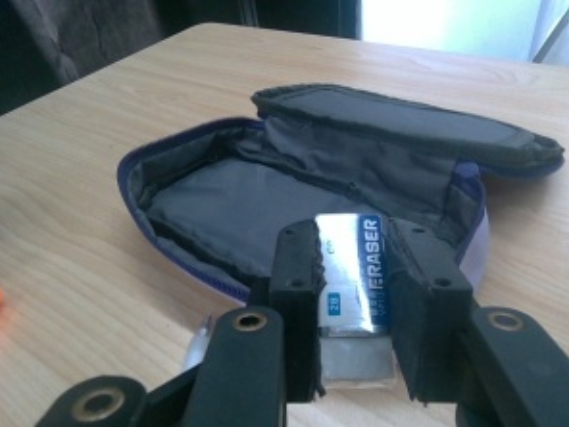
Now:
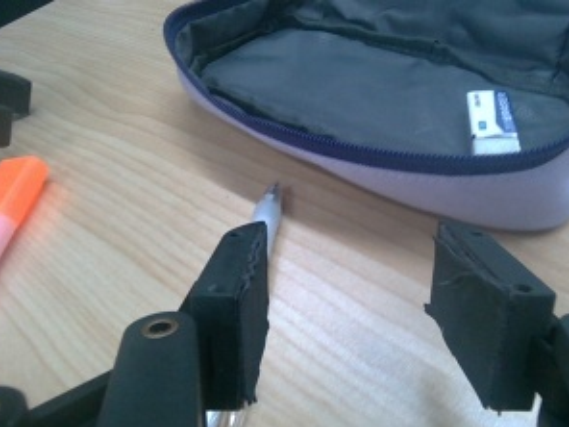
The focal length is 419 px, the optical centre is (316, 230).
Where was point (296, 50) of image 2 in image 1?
[236, 182]
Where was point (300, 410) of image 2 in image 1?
out of view
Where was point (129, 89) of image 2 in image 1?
[85, 208]
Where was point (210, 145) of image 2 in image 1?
[156, 271]
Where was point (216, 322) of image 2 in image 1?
on the gripper
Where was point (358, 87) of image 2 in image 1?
[286, 222]
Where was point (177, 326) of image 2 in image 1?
on the gripper
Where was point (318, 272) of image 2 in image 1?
hidden
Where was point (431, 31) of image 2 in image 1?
[349, 171]
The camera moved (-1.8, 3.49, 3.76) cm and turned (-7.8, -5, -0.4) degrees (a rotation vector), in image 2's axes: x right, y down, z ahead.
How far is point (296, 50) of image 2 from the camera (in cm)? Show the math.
Same point in image 1: (236, 182)
Lens distortion: small
Without the rotation = (236, 182) rotated by (7.8, 5, 0.4) degrees = (272, 123)
Parallax in y = 123 - 50 = 73 px
Pixels from centre = 123 - 230 = -107 px
Depth = (focal length · move down - pixels from centre · move ahead) / parallax = (419 · 3.49 - (-107) · 3.76) / 73 = (1462.31 - (-402.32)) / 73 = 1864.63 / 73 = 25.5 cm
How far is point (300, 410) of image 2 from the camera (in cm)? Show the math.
Same point in image 1: out of view, so can't triangulate
Depth by eye ≈ 13.0 cm
